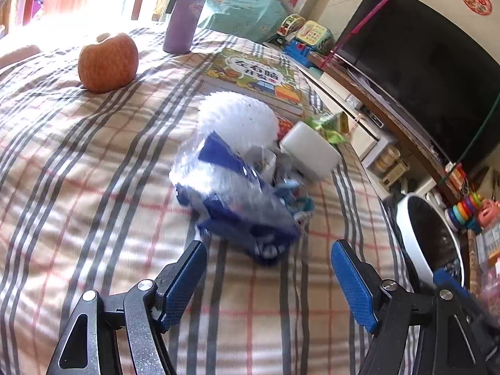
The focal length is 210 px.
If the white foam block at [309, 155] is to end up where the purple flask is now, must it go left or right in the camera view? -> left
If the photo is trimmed a little at a time from the bottom, which of the purple flask or the white foam block at [309, 155] gets cut off first? -> the white foam block
Suppose the lens faces north horizontally: is the apple more to the west or east of the image centre? -> west
From the camera's view, which way should the purple flask be slid if it is meant to get closer to the apple sideways: right or left? -> left
Reading the image from its top edge downward, does the picture book come before the purple flask? -> no
